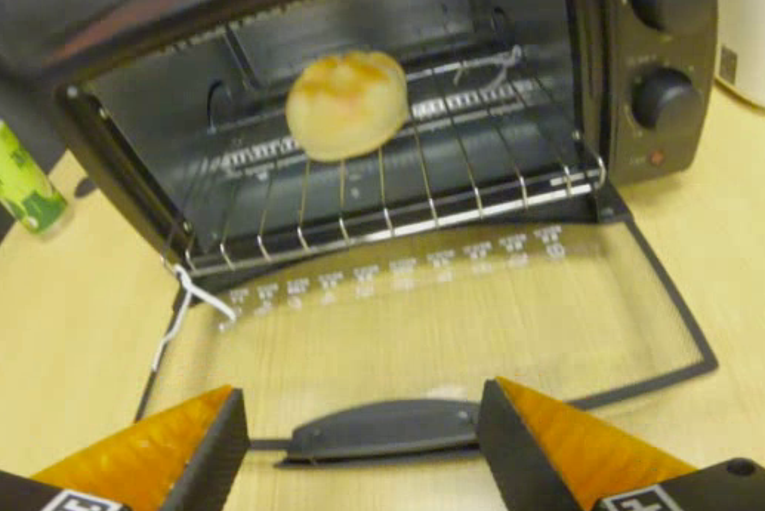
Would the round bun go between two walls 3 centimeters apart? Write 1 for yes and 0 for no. 0
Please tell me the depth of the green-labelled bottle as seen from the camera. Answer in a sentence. The camera is 37.7 centimeters from the green-labelled bottle.
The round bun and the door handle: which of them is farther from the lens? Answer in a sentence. The round bun is deeper.
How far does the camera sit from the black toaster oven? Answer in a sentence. It's about 17.5 centimeters away.
